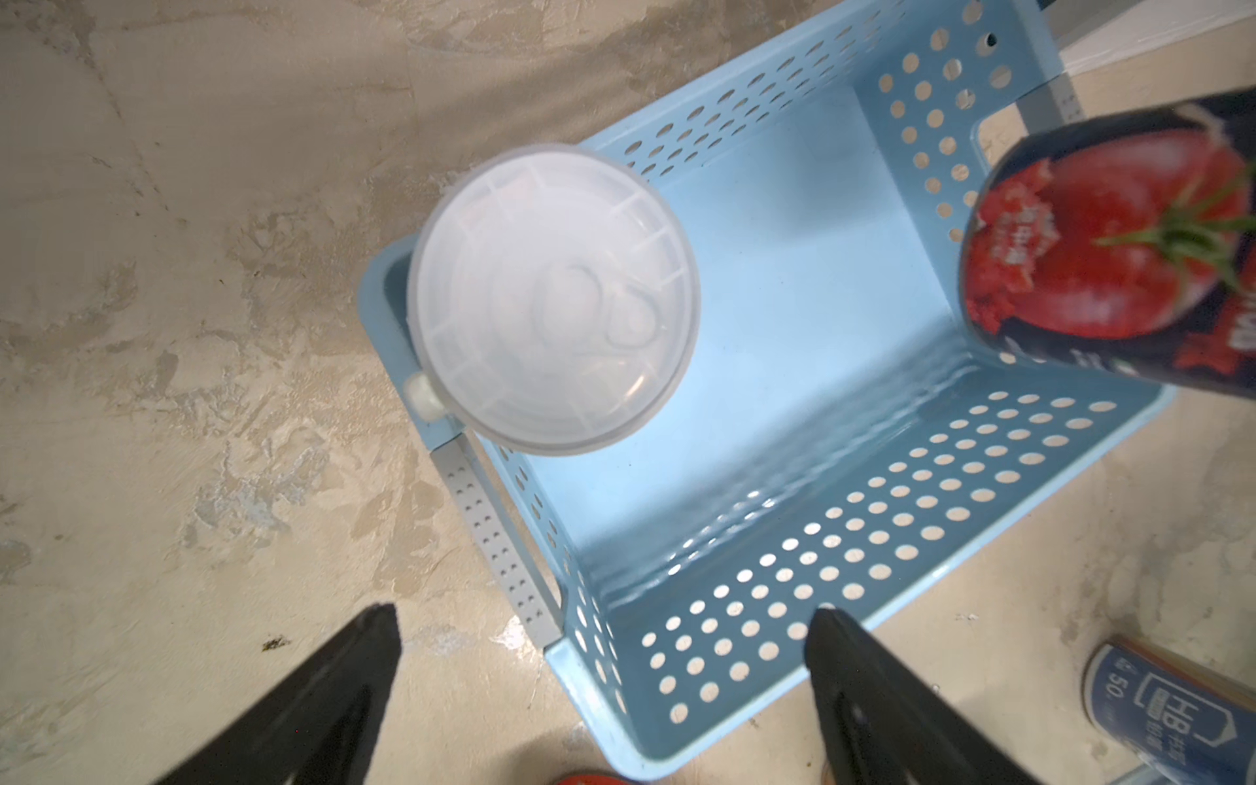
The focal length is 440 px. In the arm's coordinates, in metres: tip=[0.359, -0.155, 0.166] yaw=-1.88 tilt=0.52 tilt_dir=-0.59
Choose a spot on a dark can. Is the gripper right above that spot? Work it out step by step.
Dark can: at (1109, 241)
Where the gripper would land: (568, 489)
Gap right in the picture ≈ 0.152 m
Gap up in the picture ≈ 0.089 m
Picture right, in the arm's axes = (cos(yaw), sin(yaw)) = (cos(-1.88), sin(-1.88)) = (-0.304, -0.953)
Picture up, in the arm's axes = (-sin(yaw), cos(yaw)) = (0.953, -0.304)
Move = gap right × picture right + gap up × picture up = 0.152 × (-0.304, -0.953) + 0.089 × (0.953, -0.304) = (0.039, -0.172) m
New position = tip + move = (0.359, -0.155) + (0.039, -0.172) = (0.398, -0.327) m
Length of the move = √(0.039² + (-0.172)²) = 0.176 m
Lined up (within 0.02 m)? 0.176 ≥ 0.02, so no
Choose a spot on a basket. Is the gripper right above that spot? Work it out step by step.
Basket: at (848, 448)
Where the gripper would land: (568, 489)
Gap right in the picture ≈ 0.168 m
Gap up in the picture ≈ 0.017 m
Picture right, in the arm's axes = (cos(yaw), sin(yaw)) = (cos(-1.88), sin(-1.88)) = (-0.304, -0.953)
Picture up, in the arm's axes = (-sin(yaw), cos(yaw)) = (0.953, -0.304)
Move = gap right × picture right + gap up × picture up = 0.168 × (-0.304, -0.953) + 0.017 × (0.953, -0.304) = (-0.035, -0.165) m
New position = tip + move = (0.359, -0.155) + (-0.035, -0.165) = (0.324, -0.320) m
Length of the move = √((-0.035)² + (-0.165)²) = 0.169 m
Lined up (within 0.02 m)? 0.169 ≥ 0.02, so no
